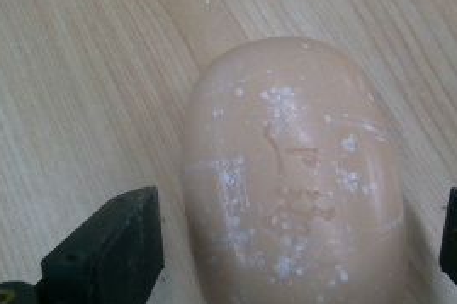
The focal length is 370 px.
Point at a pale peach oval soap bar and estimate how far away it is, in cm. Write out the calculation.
Location: (294, 208)
Edges: (187, 216), (399, 186)
Span in pixels = sqrt((399 - 187)^2 + (216 - 186)^2) = 214 px
Real span: about 5.5 cm
Distance = focal length * real span / span in pixels = 370 * 5.5 / 214 = 9.5 cm
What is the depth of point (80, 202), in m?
0.12
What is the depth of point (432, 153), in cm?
11.9
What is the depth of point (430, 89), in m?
0.12
